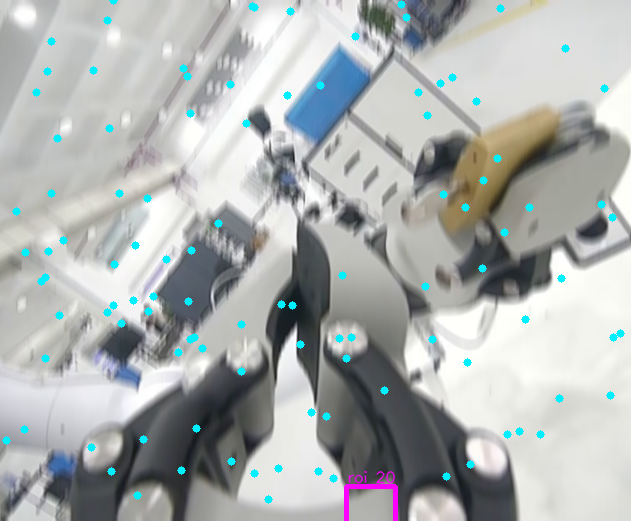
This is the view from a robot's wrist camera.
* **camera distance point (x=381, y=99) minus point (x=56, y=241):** -242cm
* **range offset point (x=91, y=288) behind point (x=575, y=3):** 170cm
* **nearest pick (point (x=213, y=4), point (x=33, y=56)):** point (x=33, y=56)
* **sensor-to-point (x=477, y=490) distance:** 7cm
